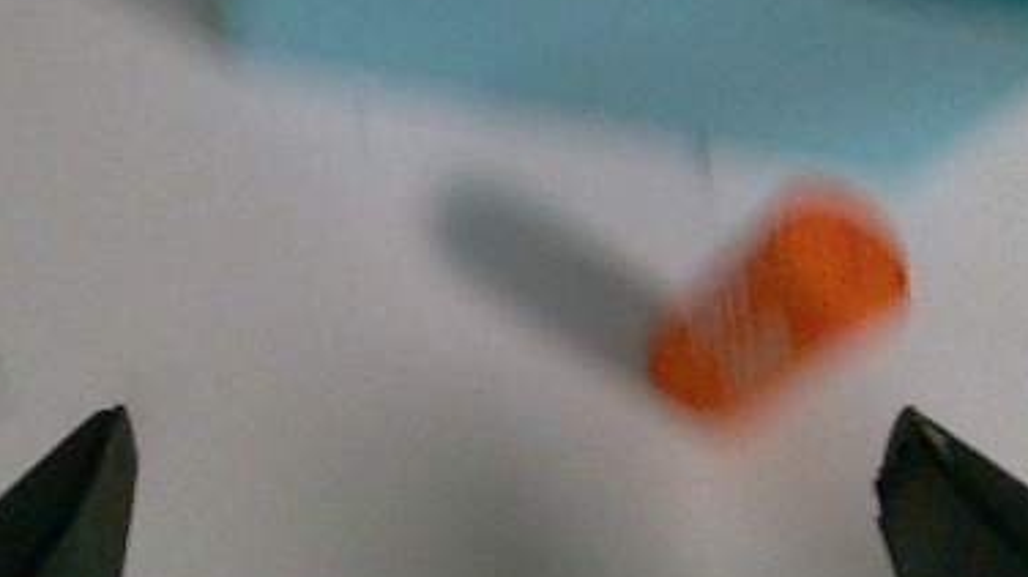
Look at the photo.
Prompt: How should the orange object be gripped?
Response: Gently, across its narrower sides.

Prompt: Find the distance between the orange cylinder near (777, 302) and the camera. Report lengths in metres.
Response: Somewhere near 0.325 m.

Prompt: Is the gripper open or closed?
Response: The gripper is open.

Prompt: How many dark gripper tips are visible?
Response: Two dark gripper tips are visible.

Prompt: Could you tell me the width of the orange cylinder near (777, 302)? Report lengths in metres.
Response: The orange cylinder near (777, 302): about 0.041 m.

